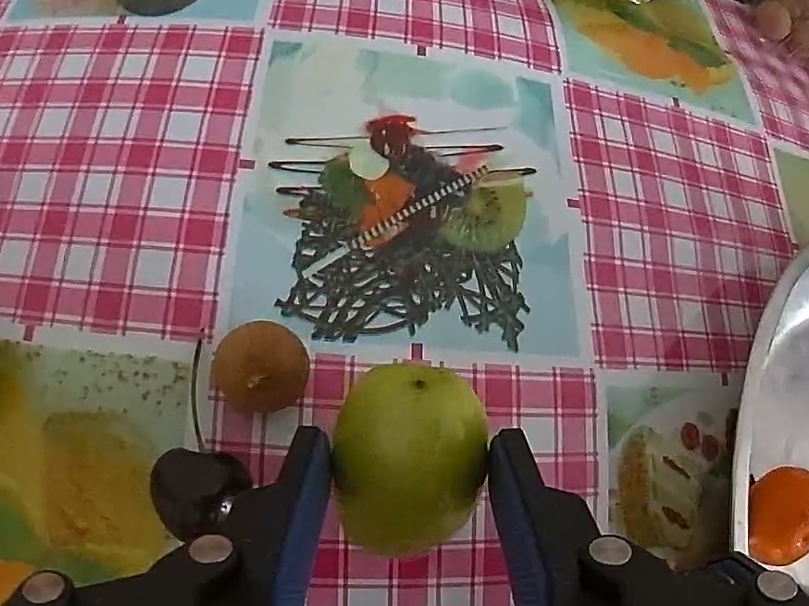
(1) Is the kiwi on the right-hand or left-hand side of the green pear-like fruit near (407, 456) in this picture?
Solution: Left.
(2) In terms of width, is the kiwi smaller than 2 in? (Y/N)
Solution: Y.
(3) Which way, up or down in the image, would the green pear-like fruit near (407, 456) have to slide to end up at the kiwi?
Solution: Up.
